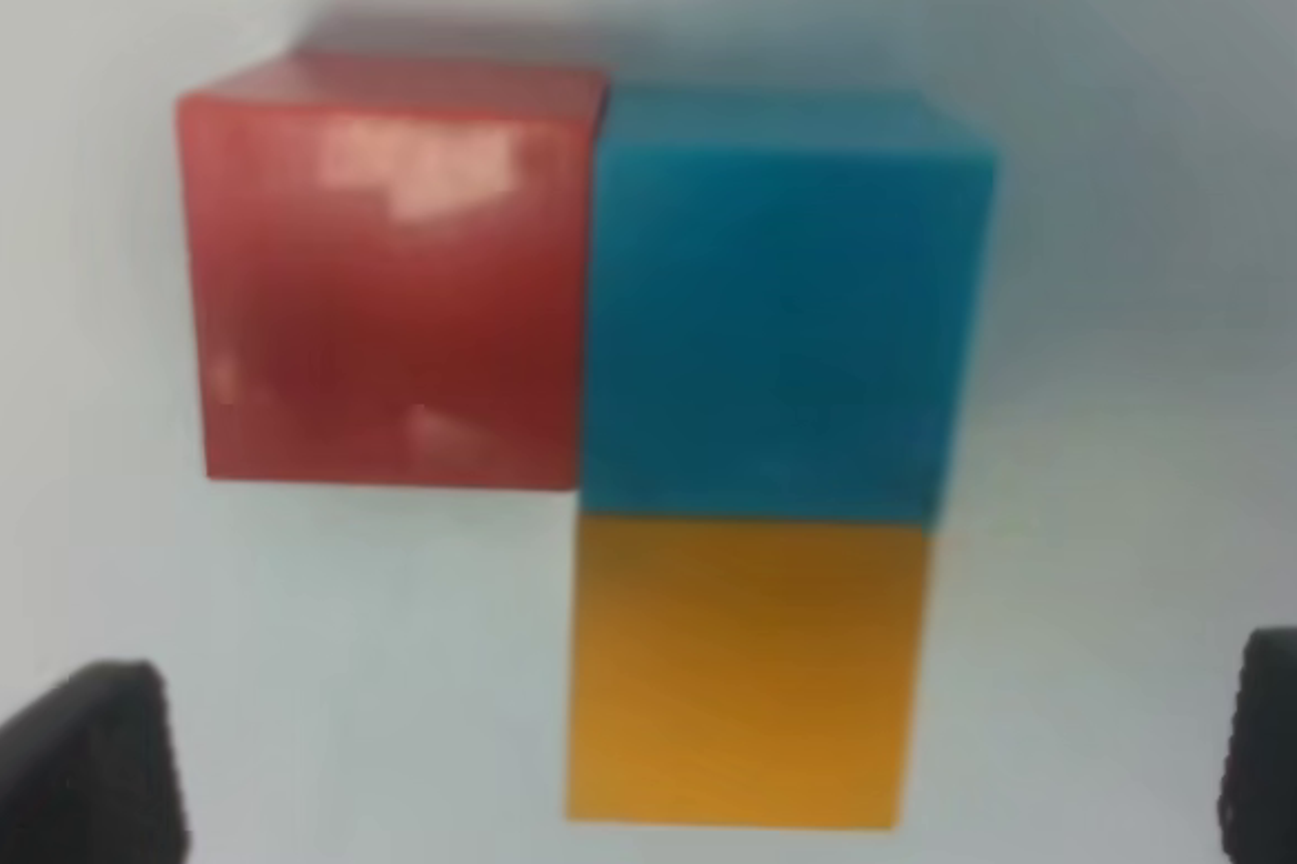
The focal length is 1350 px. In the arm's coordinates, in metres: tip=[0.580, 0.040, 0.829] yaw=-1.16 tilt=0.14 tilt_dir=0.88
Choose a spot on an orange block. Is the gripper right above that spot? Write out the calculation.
Orange block: at (749, 651)
Where the gripper would land: (672, 594)
Offset right in the picture ≈ 0.008 m
Offset up in the picture ≈ -0.006 m
Picture right, in the arm's axes = (cos(yaw), sin(yaw)) = (cos(-1.16), sin(-1.16)) = (0.399, -0.917)
Picture up, in the arm's axes = (-sin(yaw), cos(yaw)) = (0.917, 0.399)
Move = offset right × picture right + offset up × picture up = 0.008 × (0.399, -0.917) + (-0.006) × (0.917, 0.399) = (-0.002, -0.010) m
Target = tip + move = (0.580, 0.040) + (-0.002, -0.010) = (0.578, 0.030) m
Length of the move = √((-0.002)² + (-0.010)²) = 0.010 m
Lined up (within 0.02 m)? 0.010 < 0.02, so yes
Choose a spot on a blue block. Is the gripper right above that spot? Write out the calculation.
Blue block: at (787, 240)
Where the gripper would land: (672, 594)
Offset right in the picture ≈ 0.010 m
Offset up in the picture ≈ 0.039 m
Picture right, in the arm's axes = (cos(yaw), sin(yaw)) = (cos(-1.16), sin(-1.16)) = (0.399, -0.917)
Picture up, in the arm's axes = (-sin(yaw), cos(yaw)) = (0.917, 0.399)
Move = offset right × picture right + offset up × picture up = 0.010 × (0.399, -0.917) + 0.039 × (0.917, 0.399) = (0.040, 0.006) m
Target = tip + move = (0.580, 0.040) + (0.040, 0.006) = (0.620, 0.046) m
Length of the move = √(0.040² + 0.006²) = 0.040 m
Lined up (within 0.02 m)? 0.040 ≥ 0.02, so no
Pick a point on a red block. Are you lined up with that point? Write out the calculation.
Red block: at (387, 207)
Where the gripper would land: (672, 594)
Offset right in the picture ≈ -0.028 m
Offset up in the picture ≈ 0.041 m
Picture right, in the arm's axes = (cos(yaw), sin(yaw)) = (cos(-1.16), sin(-1.16)) = (0.399, -0.917)
Picture up, in the arm's axes = (-sin(yaw), cos(yaw)) = (0.917, 0.399)
Move = offset right × picture right + offset up × picture up = -0.028 × (0.399, -0.917) + 0.041 × (0.917, 0.399) = (0.026, 0.042) m
Target = tip + move = (0.580, 0.040) + (0.026, 0.042) = (0.606, 0.082) m
Length of the move = √(0.026² + 0.042²) = 0.049 m
Lined up (within 0.02 m)? 0.049 ≥ 0.02, so no
